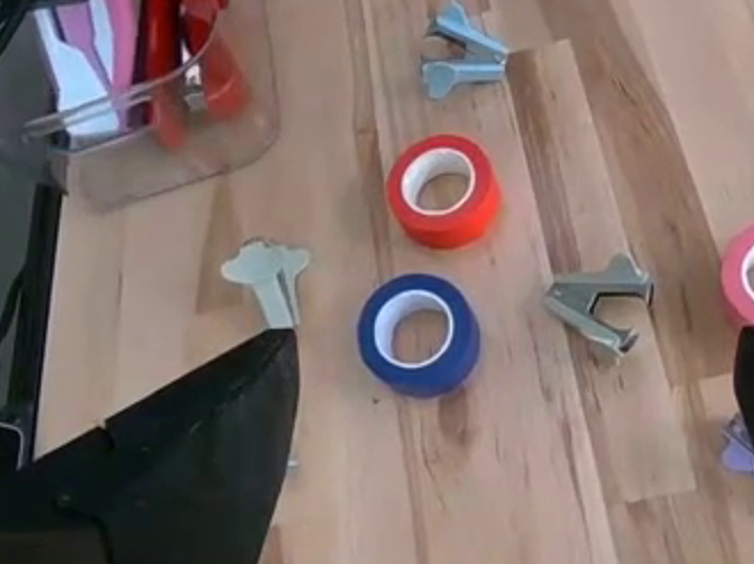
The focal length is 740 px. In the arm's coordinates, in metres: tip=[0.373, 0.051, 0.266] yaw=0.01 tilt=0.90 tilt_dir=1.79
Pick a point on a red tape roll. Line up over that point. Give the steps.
Red tape roll: pixel (442, 156)
Where the gripper would land: (634, 551)
Gap right in the picture ≈ -0.085 m
Gap up in the picture ≈ 0.213 m
Picture right, in the arm's axes = (cos(yaw), sin(yaw)) = (cos(0.01), sin(0.01)) = (1.000, 0.010)
Picture up, in the arm's axes = (-sin(yaw), cos(yaw)) = (-0.010, 1.000)
Move = gap right × picture right + gap up × picture up = -0.085 × (1.000, 0.010) + 0.213 × (-0.010, 1.000) = (-0.087, 0.212) m
Target = tip + move = (0.373, 0.051) + (-0.087, 0.212) = (0.286, 0.263) m
Distance to move = √((-0.087)² + 0.212²) = 0.229 m
Lined up before the move (within 0.02 m)? 0.229 ≥ 0.02, so no
